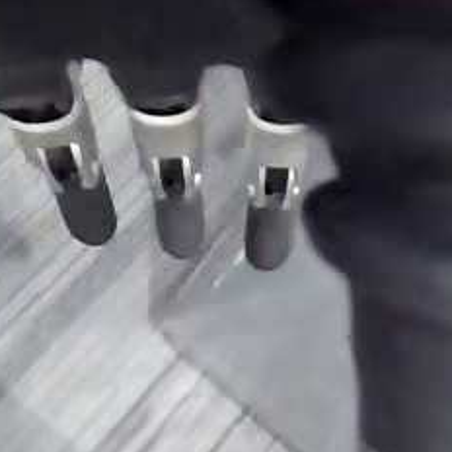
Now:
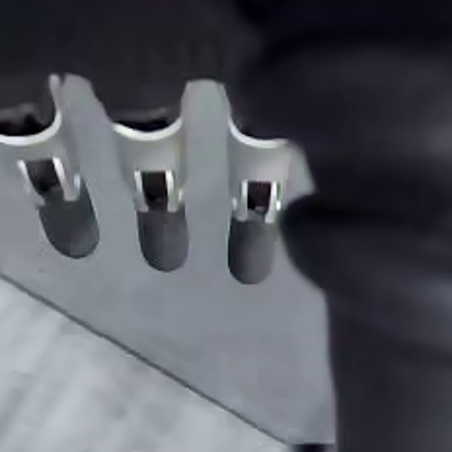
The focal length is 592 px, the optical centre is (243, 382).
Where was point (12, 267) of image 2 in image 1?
[211, 363]
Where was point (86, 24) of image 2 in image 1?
on the gripper
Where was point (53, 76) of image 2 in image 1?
on the gripper
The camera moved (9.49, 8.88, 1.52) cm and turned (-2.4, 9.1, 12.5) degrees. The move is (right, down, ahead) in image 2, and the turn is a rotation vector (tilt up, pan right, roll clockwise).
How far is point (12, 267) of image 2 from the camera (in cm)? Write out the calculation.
In image 1: (211, 363)
Lens distortion: small
Corrected for the turn = (211, 363) rotated by (2.4, -9.1, -12.5) degrees = (109, 356)
Shift in x = 109 − 12 = 97 px
Pixels from centre = 109 − 243 = -134 px
Depth = (focal length × move right − pixels from centre × move ahead) / shift = (592 × 9.49 − (-134) × 1.52) / 97 = (5618.08 − (-203.68)) / 97 = 5821.76 / 97 = 60.0 cm
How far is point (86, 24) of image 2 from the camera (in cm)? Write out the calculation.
In image 1: it moves with the camera, so can't triangulate
Depth by eye ≈ 6.7 cm
